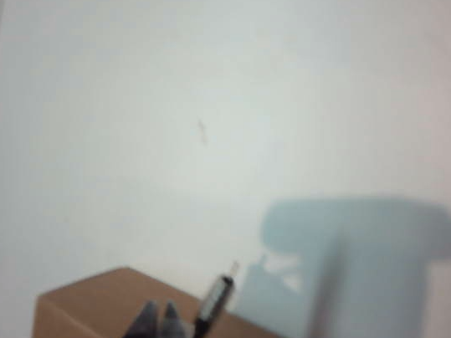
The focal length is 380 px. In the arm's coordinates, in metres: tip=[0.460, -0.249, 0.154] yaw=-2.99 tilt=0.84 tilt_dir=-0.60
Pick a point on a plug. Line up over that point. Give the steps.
Plug: pixel (215, 300)
Where the gripper would land: (326, 252)
Error right in the picture ≈ -0.019 m
Error up in the picture ≈ -0.012 m
Picture right, in the arm's axes = (cos(yaw), sin(yaw)) = (cos(-2.99), sin(-2.99)) = (-0.989, -0.151)
Picture up, in the arm's axes = (-sin(yaw), cos(yaw)) = (0.151, -0.989)
Move = error right * picture right + error up * picture up = -0.019 * (-0.989, -0.151) + (-0.012) * (0.151, -0.989) = (0.017, 0.015) m
New position = tip + move = (0.460, -0.249) + (0.017, 0.015) = (0.477, -0.234) m
Length of the move = sqrt(0.017^2 + 0.015^2) = 0.023 m
Lined up to begin with (within 0.02 m)? 0.023 >= 0.02, so no
